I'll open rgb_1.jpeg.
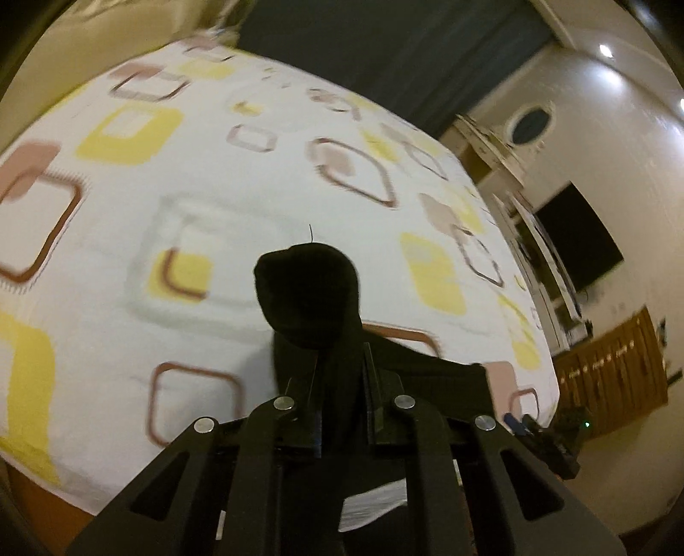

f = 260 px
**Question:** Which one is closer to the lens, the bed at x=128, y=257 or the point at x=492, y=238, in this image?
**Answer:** The closer one is the bed at x=128, y=257.

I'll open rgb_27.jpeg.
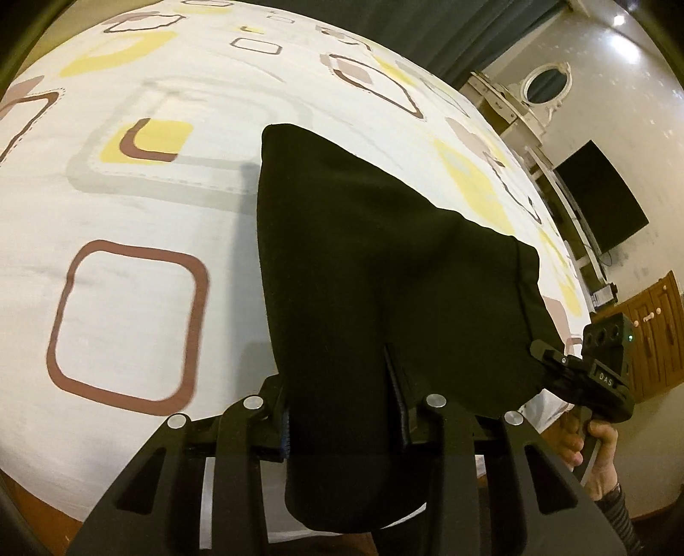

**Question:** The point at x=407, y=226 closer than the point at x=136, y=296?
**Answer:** nope

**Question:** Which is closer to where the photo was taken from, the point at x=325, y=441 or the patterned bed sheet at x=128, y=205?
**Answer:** The point at x=325, y=441 is closer to the camera.

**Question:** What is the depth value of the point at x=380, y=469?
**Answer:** 7.8 centimetres or so.

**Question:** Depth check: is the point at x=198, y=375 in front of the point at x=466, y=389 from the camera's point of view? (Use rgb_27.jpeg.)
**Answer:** yep

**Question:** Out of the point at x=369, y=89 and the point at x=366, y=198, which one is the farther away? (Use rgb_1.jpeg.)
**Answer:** The farther one is the point at x=369, y=89.

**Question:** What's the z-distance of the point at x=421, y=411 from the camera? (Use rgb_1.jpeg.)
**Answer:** I'd say 7.3 centimetres.

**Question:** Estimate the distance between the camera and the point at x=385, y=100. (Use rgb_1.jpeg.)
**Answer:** 238.8 centimetres, roughly.

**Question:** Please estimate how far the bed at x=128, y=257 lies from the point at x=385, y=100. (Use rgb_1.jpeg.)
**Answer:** Around 302.9 centimetres, point to point.

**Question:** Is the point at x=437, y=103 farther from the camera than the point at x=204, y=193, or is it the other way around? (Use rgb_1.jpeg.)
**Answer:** My answer is the point at x=437, y=103.

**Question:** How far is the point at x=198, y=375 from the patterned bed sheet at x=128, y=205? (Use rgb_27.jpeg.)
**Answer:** 12.9 centimetres or so.

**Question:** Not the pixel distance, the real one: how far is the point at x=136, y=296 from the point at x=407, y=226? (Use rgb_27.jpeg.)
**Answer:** 17.6 centimetres

